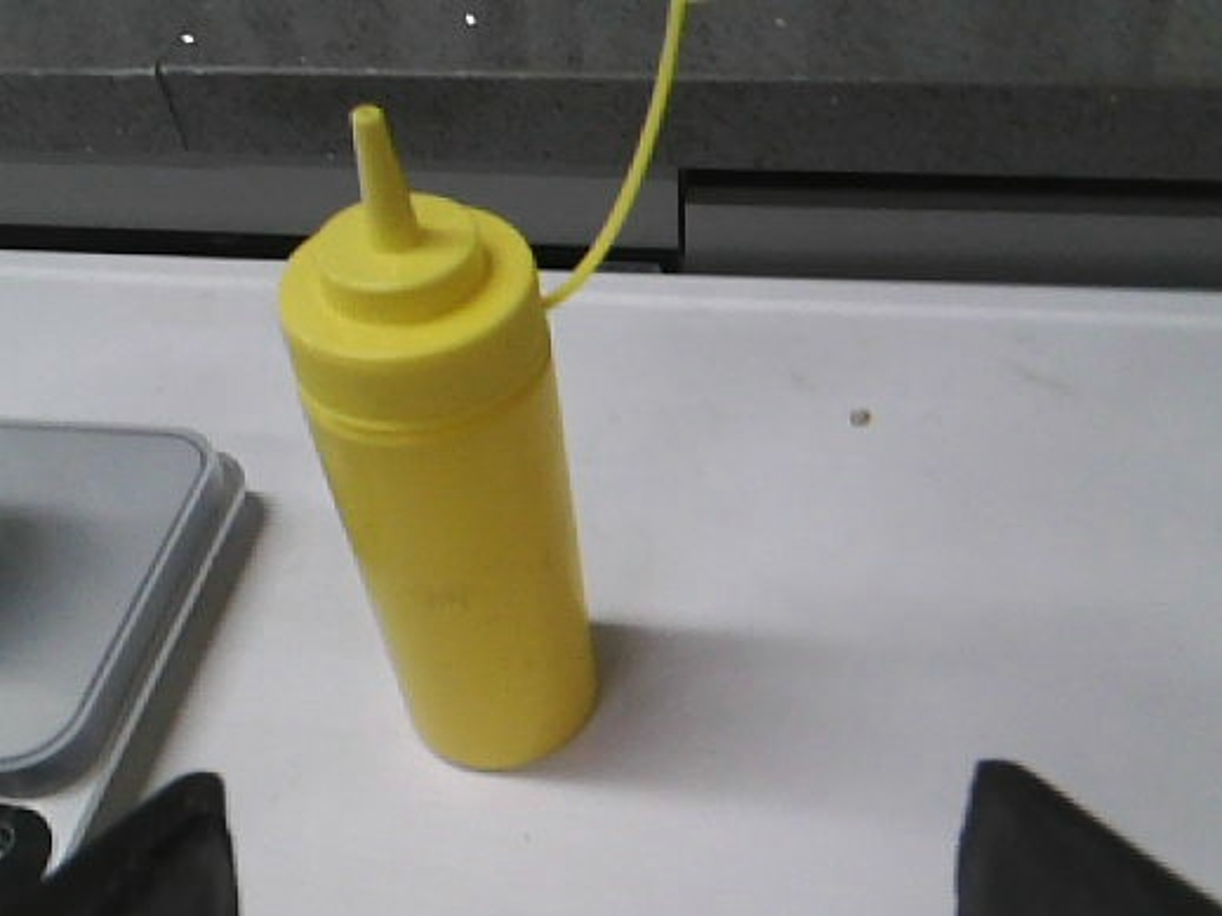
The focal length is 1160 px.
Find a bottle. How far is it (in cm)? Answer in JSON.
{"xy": [417, 330], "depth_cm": 25.2}
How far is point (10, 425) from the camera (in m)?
0.44
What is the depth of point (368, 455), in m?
0.27
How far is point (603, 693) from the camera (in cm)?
38.5
